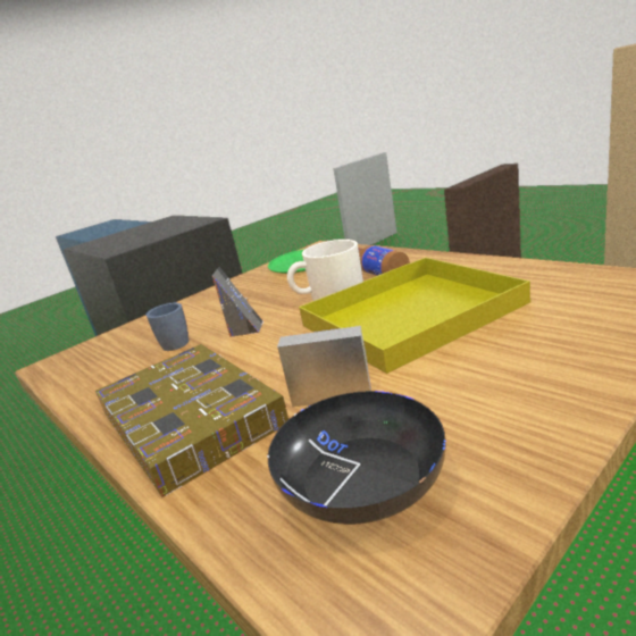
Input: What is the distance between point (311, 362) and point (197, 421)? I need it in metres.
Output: 0.125
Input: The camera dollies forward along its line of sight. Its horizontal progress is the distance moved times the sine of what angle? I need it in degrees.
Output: 67
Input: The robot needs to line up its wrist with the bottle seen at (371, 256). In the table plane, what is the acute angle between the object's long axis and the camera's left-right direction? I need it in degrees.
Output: 59
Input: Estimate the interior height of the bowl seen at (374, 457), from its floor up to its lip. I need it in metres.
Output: 0.035
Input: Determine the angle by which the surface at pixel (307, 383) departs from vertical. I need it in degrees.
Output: 0
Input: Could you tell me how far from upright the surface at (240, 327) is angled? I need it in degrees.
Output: 0
